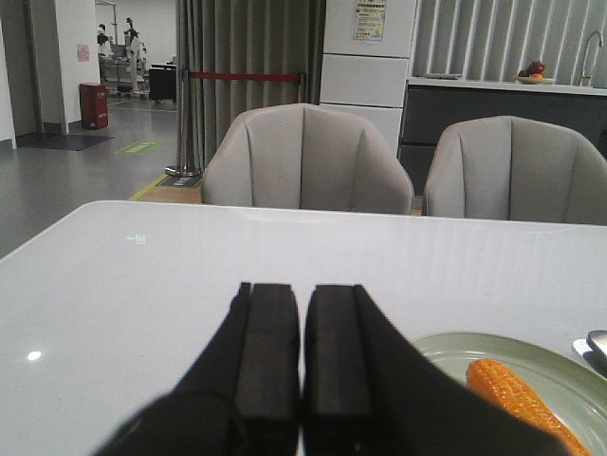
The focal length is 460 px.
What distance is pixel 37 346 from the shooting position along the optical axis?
44.5cm

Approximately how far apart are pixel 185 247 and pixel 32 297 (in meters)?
0.211

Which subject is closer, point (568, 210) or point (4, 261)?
point (4, 261)

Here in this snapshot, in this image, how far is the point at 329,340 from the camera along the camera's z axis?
0.090 m

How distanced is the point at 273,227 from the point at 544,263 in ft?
1.396

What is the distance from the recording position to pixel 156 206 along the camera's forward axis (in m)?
0.859

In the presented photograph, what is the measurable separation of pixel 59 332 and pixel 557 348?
50.9 centimetres

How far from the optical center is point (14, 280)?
1.860ft

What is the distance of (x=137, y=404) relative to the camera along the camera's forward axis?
379mm

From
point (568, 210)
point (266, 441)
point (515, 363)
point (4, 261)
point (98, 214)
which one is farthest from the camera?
point (568, 210)

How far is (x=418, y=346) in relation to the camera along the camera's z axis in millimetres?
430

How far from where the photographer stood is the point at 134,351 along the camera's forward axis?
444 millimetres

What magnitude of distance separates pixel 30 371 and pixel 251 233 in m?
0.395

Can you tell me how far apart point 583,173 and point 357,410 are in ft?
4.113

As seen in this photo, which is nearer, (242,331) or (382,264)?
(242,331)

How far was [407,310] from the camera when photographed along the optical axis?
0.548 meters

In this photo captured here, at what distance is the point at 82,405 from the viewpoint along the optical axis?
0.374 m

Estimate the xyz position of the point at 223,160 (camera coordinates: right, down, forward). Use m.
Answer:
(-0.187, -0.108, 1.074)

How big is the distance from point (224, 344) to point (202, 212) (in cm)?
77.5

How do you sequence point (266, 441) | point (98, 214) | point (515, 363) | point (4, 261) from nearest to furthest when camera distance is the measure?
1. point (266, 441)
2. point (515, 363)
3. point (4, 261)
4. point (98, 214)

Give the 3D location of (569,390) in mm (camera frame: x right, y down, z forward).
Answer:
(228, 158, 402)

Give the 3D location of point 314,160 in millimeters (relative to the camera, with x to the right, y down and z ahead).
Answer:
(26, -119, 1180)

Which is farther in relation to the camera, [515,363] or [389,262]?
[389,262]
